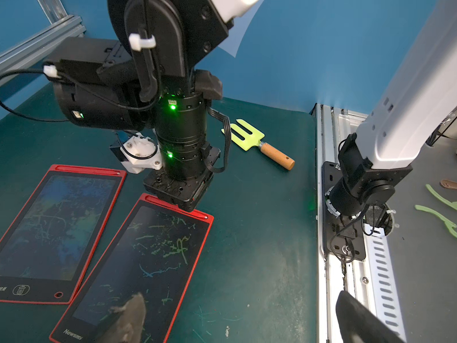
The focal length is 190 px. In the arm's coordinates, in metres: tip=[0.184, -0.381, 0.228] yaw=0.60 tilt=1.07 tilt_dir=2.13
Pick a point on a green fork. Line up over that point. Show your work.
Green fork: pixel (246, 135)
Spot straight below the gripper: (229, 316)
Error right in the picture ≈ 0.032 m
Error up in the picture ≈ 0.333 m
Picture right, in the arm's axes = (cos(yaw), sin(yaw)) = (cos(0.60), sin(0.60)) = (0.825, 0.565)
Picture up, in the arm's axes = (-sin(yaw), cos(yaw)) = (-0.565, 0.825)
Move = error right × picture right + error up × picture up = 0.032 × (0.825, 0.565) + 0.333 × (-0.565, 0.825) = (-0.162, 0.293) m
Goal = tip + move = (0.184, -0.381) + (-0.162, 0.293) = (0.022, -0.088) m
Length of the move = √((-0.162)² + 0.293²) = 0.335 m
Lined up before the move (within 0.02 m)? 0.335 ≥ 0.02, so no
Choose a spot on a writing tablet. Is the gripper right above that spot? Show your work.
Writing tablet: pixel (147, 261)
Spot straight below the gripper: (229, 316)
Error right in the picture ≈ -0.128 m
Error up in the picture ≈ 0.068 m
Picture right, in the arm's axes = (cos(yaw), sin(yaw)) = (cos(0.60), sin(0.60)) = (0.825, 0.565)
Picture up, in the arm's axes = (-sin(yaw), cos(yaw)) = (-0.565, 0.825)
Move = error right × picture right + error up × picture up = -0.128 × (0.825, 0.565) + 0.068 × (-0.565, 0.825) = (-0.144, -0.016) m
Goal = tip + move = (0.184, -0.381) + (-0.144, -0.016) = (0.040, -0.397) m
Length of the move = √((-0.144)² + (-0.016)²) = 0.145 m
Lined up (within 0.02 m)? 0.145 ≥ 0.02, so no
